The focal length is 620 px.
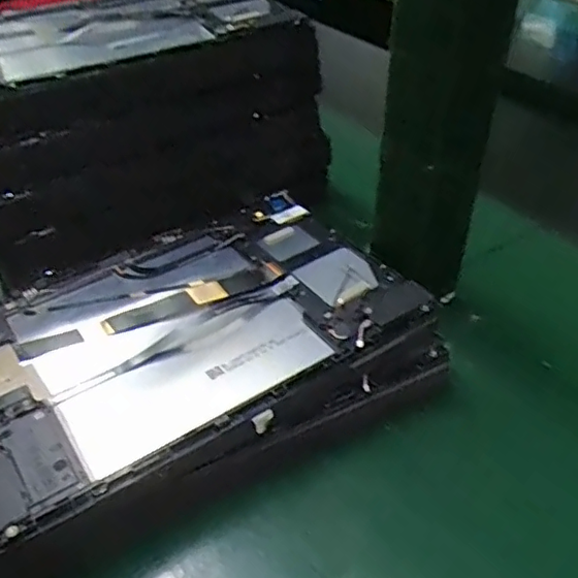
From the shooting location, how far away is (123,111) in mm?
388

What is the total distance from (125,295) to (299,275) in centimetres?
10.1

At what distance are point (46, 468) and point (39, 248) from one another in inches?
7.82

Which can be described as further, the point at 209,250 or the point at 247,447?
the point at 209,250

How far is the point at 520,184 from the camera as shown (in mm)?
549

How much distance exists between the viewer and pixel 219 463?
280mm

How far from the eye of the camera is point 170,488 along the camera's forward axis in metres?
0.269

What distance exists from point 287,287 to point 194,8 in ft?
0.767

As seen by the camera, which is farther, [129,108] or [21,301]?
[129,108]

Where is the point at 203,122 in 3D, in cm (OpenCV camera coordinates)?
(-5.9, -11.5, 42.7)

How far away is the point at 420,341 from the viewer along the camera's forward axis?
1.078 ft

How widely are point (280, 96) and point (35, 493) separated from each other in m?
0.308

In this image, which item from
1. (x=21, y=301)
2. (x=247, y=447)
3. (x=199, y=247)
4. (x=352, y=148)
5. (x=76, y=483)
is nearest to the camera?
(x=76, y=483)

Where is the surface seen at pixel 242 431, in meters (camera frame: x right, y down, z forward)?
(-0.022, 0.065, 0.282)

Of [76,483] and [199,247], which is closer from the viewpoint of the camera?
[76,483]

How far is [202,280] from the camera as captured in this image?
35.9 centimetres

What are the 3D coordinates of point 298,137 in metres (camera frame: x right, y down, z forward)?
(0.007, -0.113, 0.465)

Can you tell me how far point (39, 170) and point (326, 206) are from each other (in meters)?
0.225

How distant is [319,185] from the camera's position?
0.497 m

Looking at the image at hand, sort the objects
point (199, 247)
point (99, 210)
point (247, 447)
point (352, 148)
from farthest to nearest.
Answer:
point (352, 148) → point (99, 210) → point (199, 247) → point (247, 447)

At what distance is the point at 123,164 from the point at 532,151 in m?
0.341

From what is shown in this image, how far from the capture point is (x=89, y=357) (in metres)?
0.317

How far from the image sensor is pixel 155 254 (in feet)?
1.240
